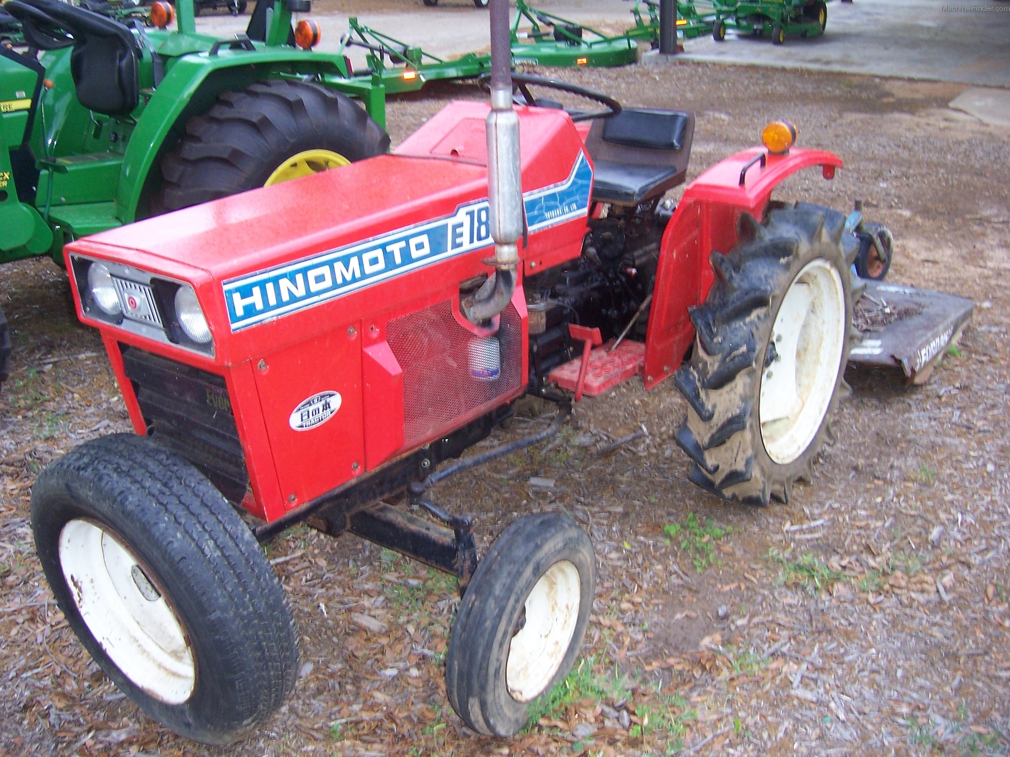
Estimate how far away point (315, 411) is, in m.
2.164
